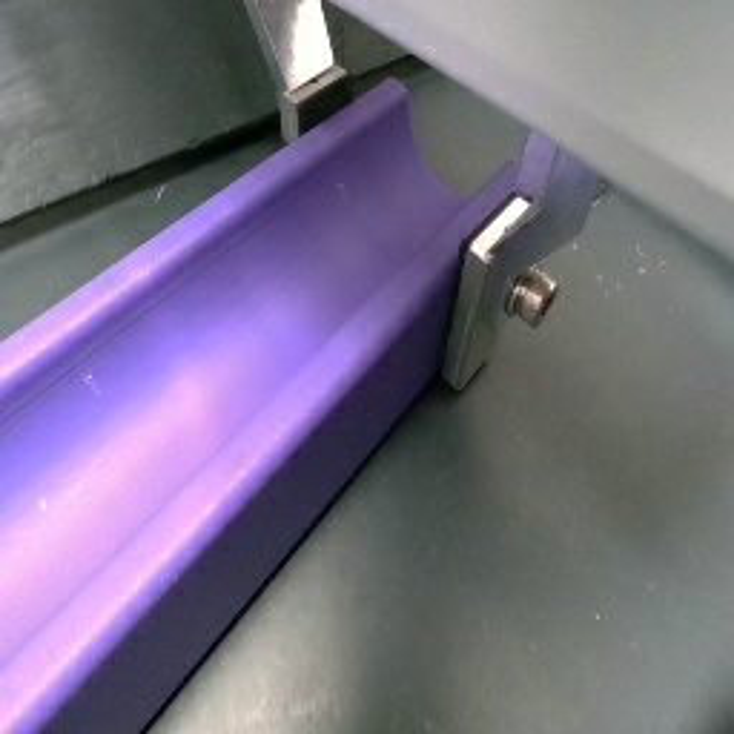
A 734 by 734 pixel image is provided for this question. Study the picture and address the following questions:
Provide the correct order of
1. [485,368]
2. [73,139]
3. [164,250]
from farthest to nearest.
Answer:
1. [73,139]
2. [485,368]
3. [164,250]

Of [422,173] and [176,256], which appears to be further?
[422,173]

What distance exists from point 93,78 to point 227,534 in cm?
14.8

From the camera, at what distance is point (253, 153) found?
0.628 ft

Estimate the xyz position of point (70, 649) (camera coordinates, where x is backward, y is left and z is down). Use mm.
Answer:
(-72, 46, 34)

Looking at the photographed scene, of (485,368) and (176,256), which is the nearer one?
(176,256)

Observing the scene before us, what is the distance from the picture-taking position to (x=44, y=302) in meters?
0.149

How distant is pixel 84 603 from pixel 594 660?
107 mm

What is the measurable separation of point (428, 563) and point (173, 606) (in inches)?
2.36

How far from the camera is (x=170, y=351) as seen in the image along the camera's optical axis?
0.116 meters

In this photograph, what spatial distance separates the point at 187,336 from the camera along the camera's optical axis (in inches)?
4.64

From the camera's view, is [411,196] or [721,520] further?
[411,196]

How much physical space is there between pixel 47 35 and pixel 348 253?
124mm

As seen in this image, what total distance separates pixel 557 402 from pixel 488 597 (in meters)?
0.052

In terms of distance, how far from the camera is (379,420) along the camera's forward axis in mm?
119

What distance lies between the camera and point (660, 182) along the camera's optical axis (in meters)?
0.056

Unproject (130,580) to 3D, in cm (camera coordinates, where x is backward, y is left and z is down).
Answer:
(-7.7, 3.9, 2.7)

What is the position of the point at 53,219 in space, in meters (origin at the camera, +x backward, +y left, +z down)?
(-0.169, 0.116, -0.043)

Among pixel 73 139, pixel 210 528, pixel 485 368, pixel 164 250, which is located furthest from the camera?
pixel 73 139

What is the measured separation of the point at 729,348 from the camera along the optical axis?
0.149 meters

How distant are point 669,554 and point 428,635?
0.066 meters

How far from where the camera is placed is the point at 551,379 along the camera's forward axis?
140mm

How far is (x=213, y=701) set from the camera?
0.318 feet
